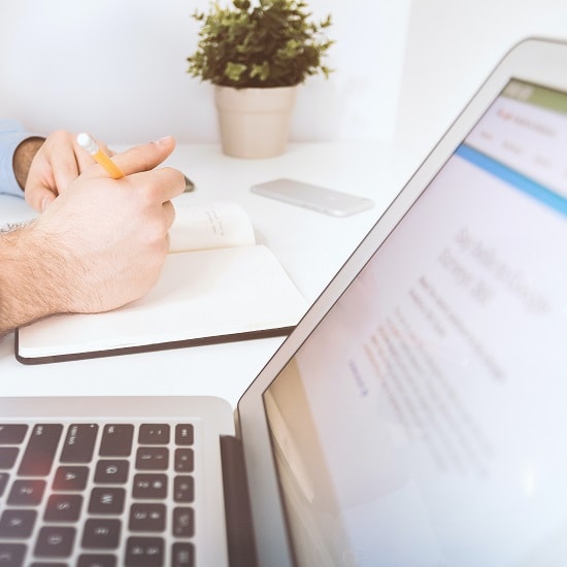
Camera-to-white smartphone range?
84.2 cm
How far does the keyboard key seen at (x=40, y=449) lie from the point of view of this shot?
47.4 cm
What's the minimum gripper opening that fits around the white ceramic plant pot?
8.4 cm
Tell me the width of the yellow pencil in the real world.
0.8 cm
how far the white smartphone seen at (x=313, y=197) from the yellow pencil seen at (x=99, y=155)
29.4 cm
